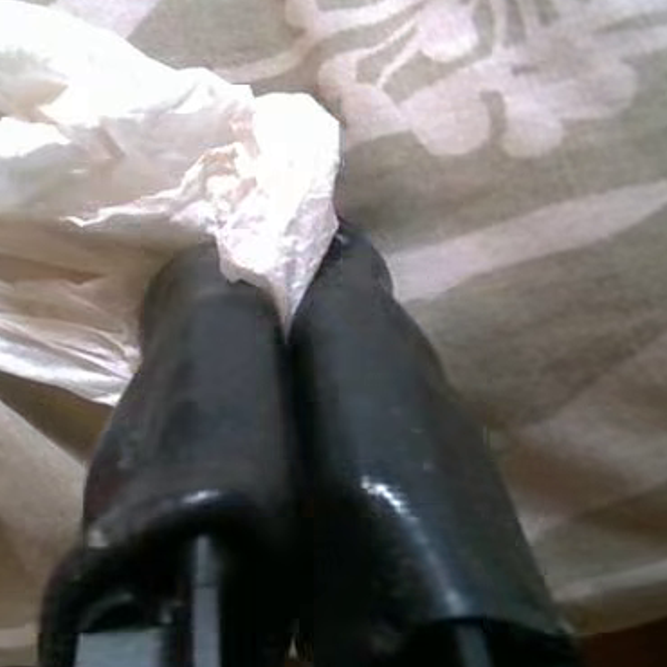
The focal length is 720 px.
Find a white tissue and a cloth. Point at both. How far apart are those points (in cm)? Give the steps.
White tissue: at (53, 161), depth ≈ 9.6 cm
Cloth: at (590, 125), depth ≈ 8.3 cm
Offset in the image plane ≈ 6.6 cm
Depth offset = 9.6 − 8.3 = 1.3 cm
Distance = √(offset in the image plane² + depth offset²) = √(6.6² + 1.3²) = 6.7 cm
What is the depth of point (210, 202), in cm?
9.2
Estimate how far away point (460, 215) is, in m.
0.087
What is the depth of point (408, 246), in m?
0.088
